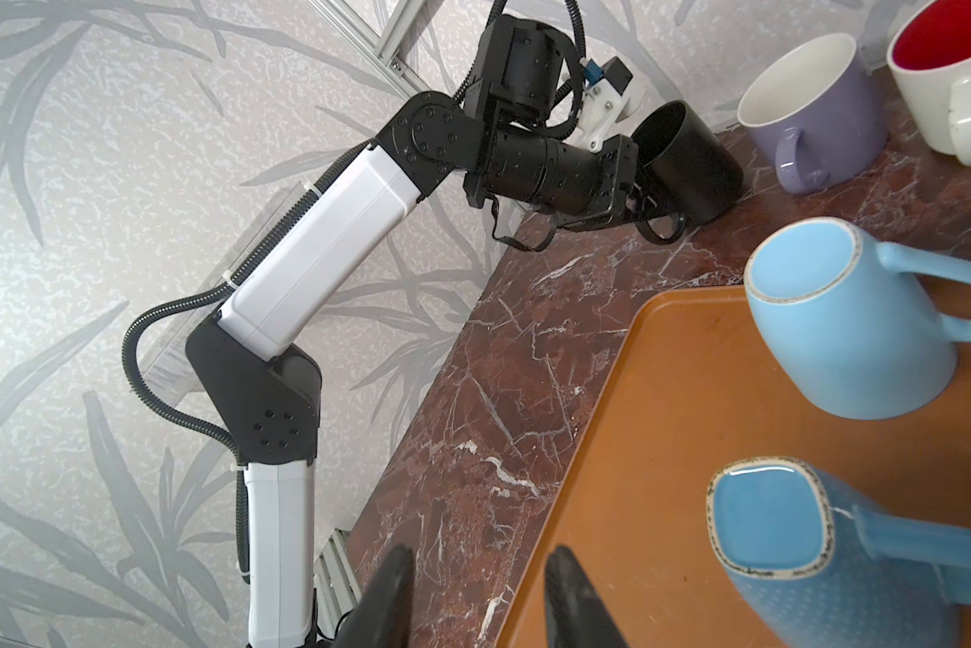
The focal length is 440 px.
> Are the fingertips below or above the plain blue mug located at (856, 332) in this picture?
below
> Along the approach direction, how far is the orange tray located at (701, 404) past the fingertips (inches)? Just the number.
9.0
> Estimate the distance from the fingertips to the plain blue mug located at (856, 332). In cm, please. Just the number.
25.1
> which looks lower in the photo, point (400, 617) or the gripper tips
point (400, 617)
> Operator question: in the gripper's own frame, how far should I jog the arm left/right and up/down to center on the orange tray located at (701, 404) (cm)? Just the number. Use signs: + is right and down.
[19.5, 13.9]
